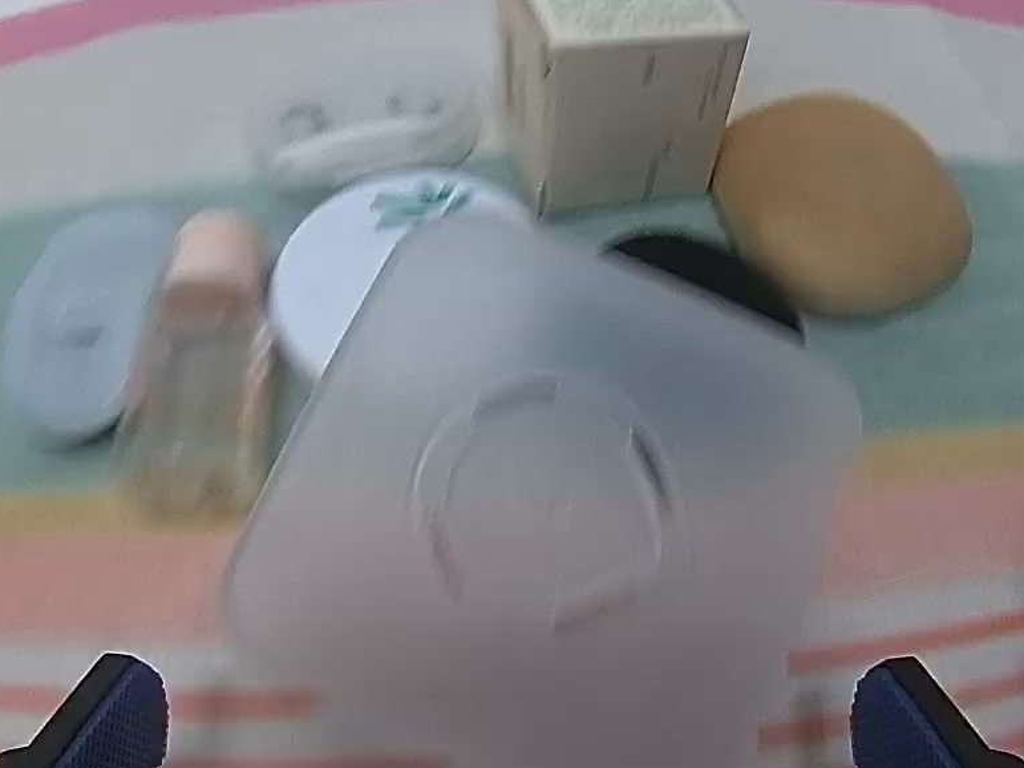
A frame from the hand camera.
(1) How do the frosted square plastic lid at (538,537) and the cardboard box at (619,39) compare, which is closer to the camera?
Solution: frosted square plastic lid
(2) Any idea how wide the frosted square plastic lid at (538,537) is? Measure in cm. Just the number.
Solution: 7.9
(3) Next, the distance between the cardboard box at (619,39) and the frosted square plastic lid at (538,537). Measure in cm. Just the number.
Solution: 9.4
